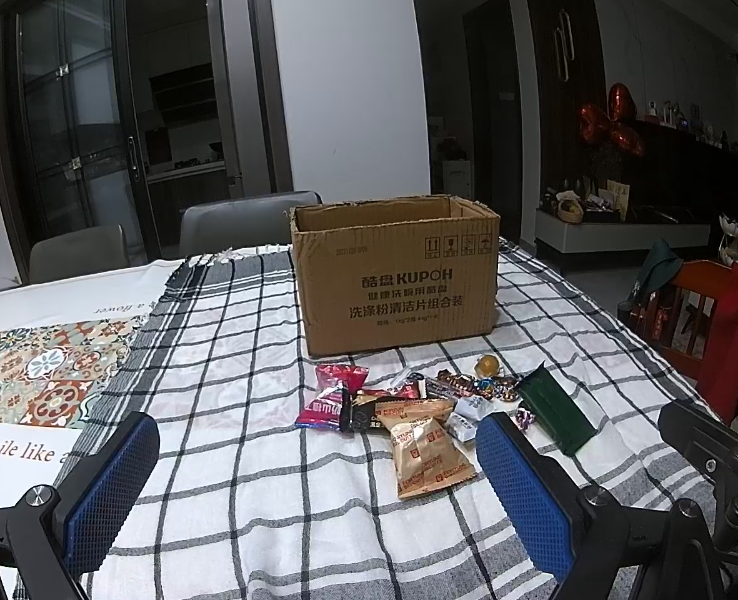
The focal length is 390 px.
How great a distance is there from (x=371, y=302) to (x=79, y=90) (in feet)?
6.140

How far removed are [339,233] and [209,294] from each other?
14.30 inches

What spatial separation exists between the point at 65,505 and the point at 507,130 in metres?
3.371

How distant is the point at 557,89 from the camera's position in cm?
218.6

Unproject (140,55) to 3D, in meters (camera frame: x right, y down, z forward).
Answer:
(-2.131, -2.433, 2.704)

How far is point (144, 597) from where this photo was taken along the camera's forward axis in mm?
173

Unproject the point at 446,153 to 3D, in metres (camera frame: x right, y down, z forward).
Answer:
(0.806, -1.458, 3.621)

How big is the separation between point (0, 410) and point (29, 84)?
75.06 inches

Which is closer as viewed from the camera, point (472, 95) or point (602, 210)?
point (602, 210)

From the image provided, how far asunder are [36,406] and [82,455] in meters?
0.160

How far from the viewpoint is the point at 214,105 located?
3.208 meters

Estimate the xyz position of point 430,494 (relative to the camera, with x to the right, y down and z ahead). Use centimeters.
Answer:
(5.2, 15.0, 27.2)

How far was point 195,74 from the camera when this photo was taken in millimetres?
2958

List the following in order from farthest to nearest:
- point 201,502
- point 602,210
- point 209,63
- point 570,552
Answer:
point 209,63, point 602,210, point 201,502, point 570,552

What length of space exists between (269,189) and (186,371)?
1347 mm

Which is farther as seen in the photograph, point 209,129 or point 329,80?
point 209,129

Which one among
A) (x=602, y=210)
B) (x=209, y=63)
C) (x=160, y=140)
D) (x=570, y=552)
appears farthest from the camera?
(x=160, y=140)

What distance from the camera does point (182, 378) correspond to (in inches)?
16.40

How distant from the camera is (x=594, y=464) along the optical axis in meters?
0.275

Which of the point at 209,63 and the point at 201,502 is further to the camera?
the point at 209,63

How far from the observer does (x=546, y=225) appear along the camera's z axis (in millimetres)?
2464

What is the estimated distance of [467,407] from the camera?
0.342 meters

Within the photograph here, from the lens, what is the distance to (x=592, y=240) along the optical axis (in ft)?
7.507
